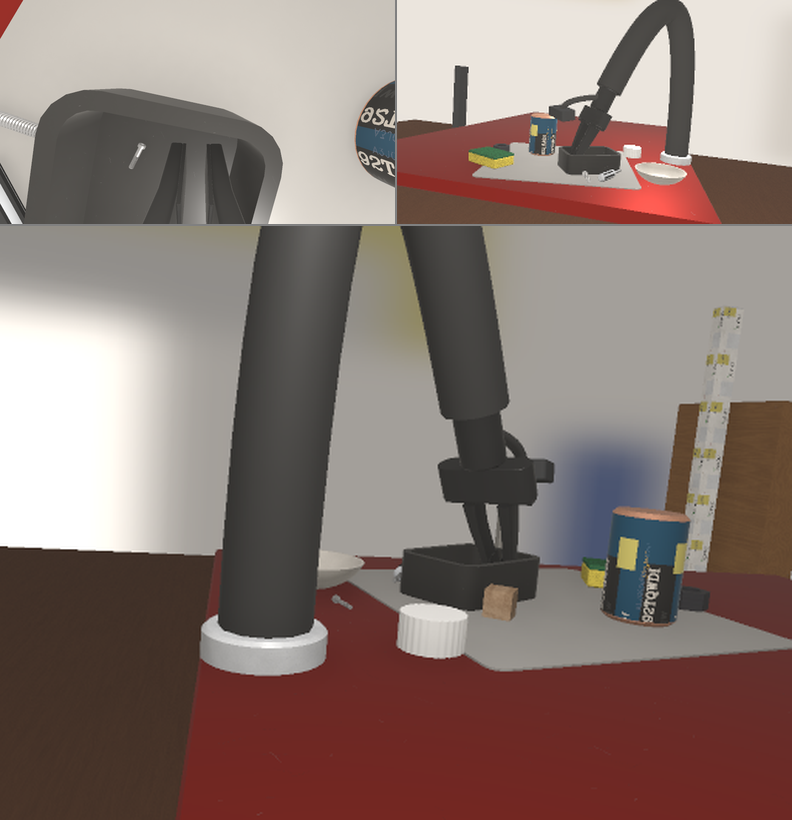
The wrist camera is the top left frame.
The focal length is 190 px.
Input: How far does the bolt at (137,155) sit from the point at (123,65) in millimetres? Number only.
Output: 53
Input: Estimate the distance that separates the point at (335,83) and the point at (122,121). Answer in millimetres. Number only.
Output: 138
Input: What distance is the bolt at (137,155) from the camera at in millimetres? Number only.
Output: 116
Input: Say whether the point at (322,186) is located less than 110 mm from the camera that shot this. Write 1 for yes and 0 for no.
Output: 0
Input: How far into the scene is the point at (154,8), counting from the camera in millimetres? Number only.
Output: 112
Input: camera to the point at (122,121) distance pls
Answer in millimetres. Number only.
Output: 116
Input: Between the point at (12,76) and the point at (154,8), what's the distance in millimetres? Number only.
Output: 89
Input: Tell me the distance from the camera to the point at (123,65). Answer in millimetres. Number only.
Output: 115
